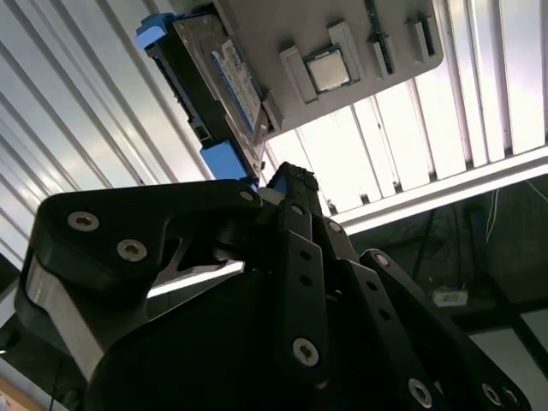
Would you say point 485,327 is behind point 427,16, depth-wise, from the camera's view? Write 1 for yes and 0 for no.
1
point 423,57 further from lens than point 222,305
Write 1 for yes and 0 for no.
1
closer to camera: point 362,213 or point 125,58?
Point 125,58
Estimate the distance that separates point 390,223 and point 423,57.
118.5 cm
Less than 67 cm between the lens and point 390,223? Write 1 for yes and 0 for no.
0
How far from point 125,58 is point 362,213?
31.1 cm
